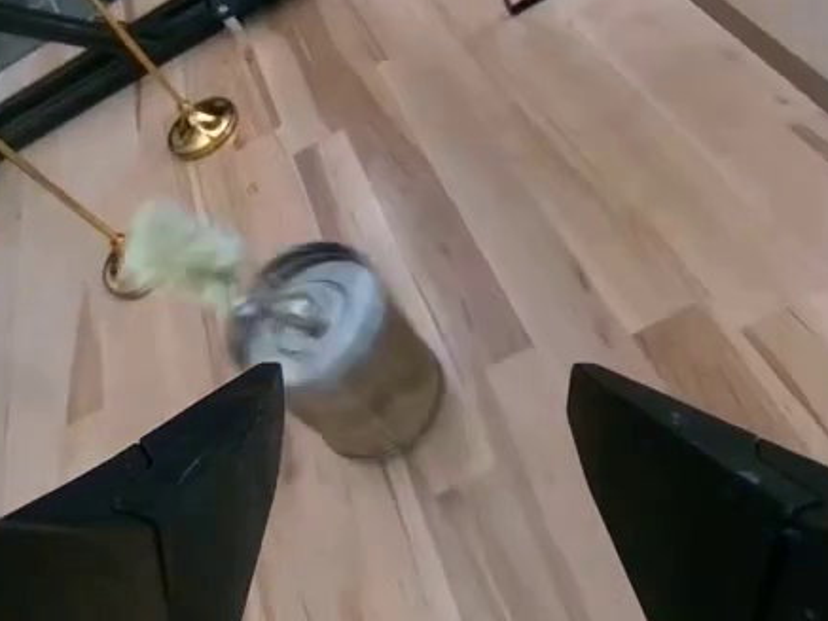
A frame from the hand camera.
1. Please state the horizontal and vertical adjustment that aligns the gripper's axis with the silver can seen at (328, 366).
3.2 centimeters left, then 6.9 centimeters down
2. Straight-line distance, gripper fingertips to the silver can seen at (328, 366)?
15.2 centimeters
